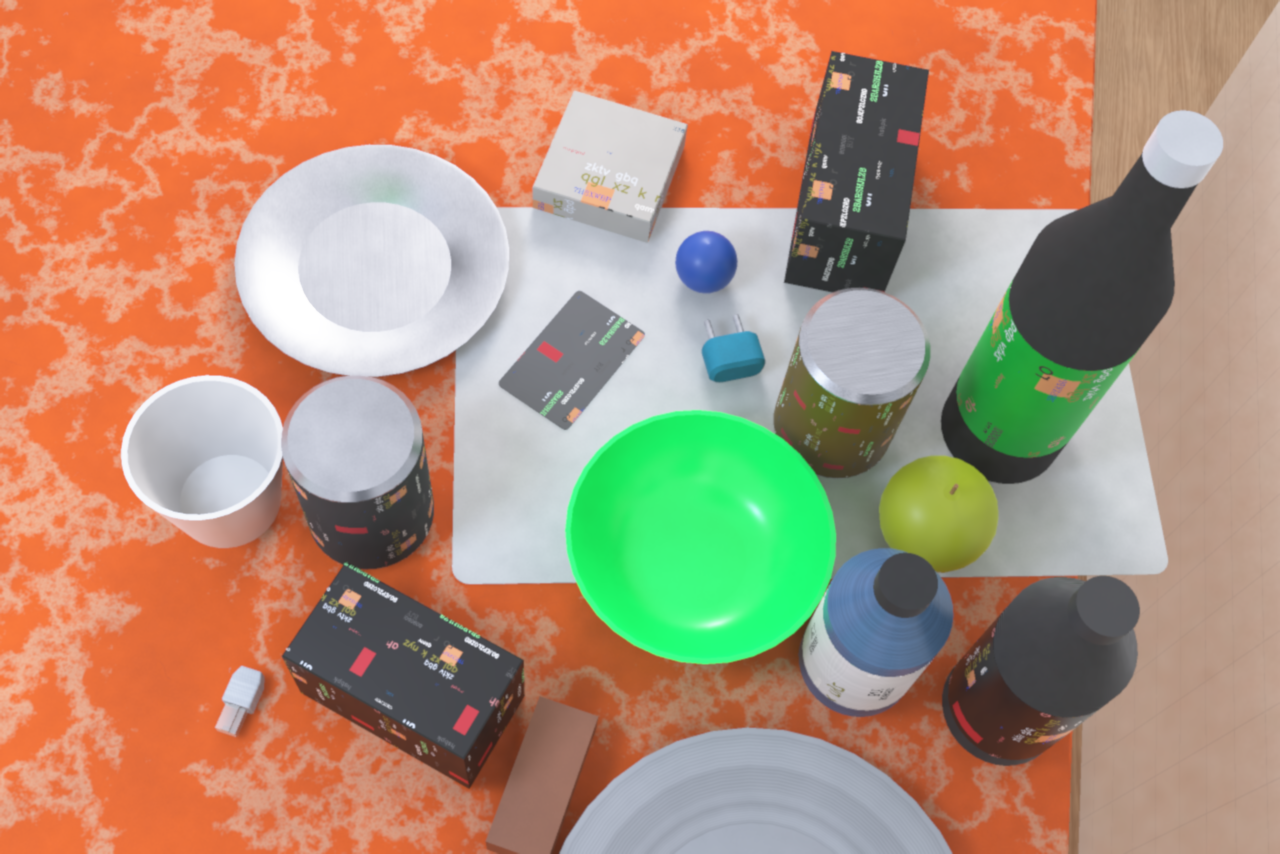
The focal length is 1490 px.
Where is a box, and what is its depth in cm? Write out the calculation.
Position in the image: (609, 166)
Edges: (550, 147), (669, 184)
Size in pixels = sqrt((669 - 550)^2 + (184 - 147)^2) = 125 px
True size: about 8.2 cm
Depth = focal length * true size / size in pixels = 1490 * 8.2 / 125 = 97.7 cm
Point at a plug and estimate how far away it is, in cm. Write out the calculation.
Position in the image: (732, 354)
Edges: (702, 353), (759, 342)
Size in pixels = sqrt((759 - 702)^2 + (353 - 342)^2) = 58 px
True size: about 3.6 cm
Depth = focal length * true size / size in pixels = 1490 * 3.6 / 58 = 92.5 cm
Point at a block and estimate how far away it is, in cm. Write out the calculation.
Position in the image: (542, 780)
Edges: (511, 772), (573, 793)
Size in pixels = sqrt((573 - 511)^2 + (793 - 772)^2) = 65 px
True size: about 3.5 cm
Depth = focal length * true size / size in pixels = 1490 * 3.5 / 65 = 80.2 cm
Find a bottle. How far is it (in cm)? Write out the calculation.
Position in the image: (1077, 312)
Edges: (1029, 249), (1147, 337)
Size in pixels = sqrt((1147 - 1029)^2 + (337 - 249)^2) = 147 px
True size: about 7.4 cm
Depth = focal length * true size / size in pixels = 1490 * 7.4 / 147 = 75.0 cm
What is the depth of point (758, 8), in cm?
107.0
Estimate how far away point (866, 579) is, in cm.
76.3
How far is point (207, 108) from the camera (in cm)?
100.3
